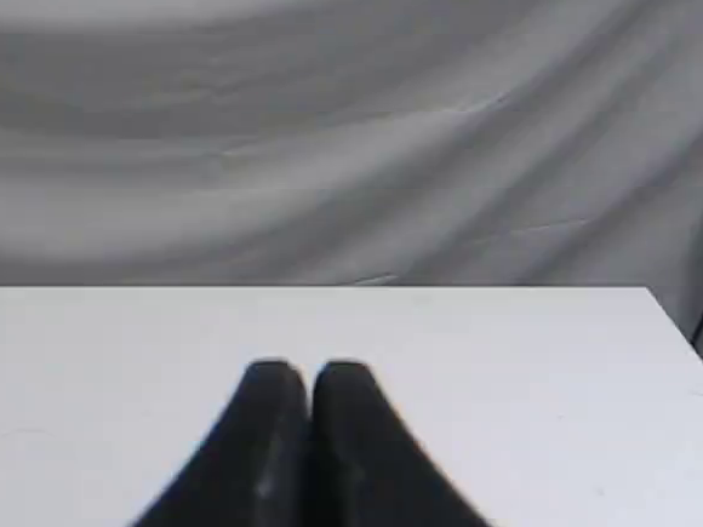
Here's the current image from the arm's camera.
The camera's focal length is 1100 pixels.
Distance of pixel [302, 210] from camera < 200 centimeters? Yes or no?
yes

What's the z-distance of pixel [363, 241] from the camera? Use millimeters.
1194 millimeters

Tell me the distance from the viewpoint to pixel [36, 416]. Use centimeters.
56.2 centimeters

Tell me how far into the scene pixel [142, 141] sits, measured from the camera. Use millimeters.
1100 millimeters

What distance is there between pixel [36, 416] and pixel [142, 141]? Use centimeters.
57.7 centimeters

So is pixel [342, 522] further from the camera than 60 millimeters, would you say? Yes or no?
yes

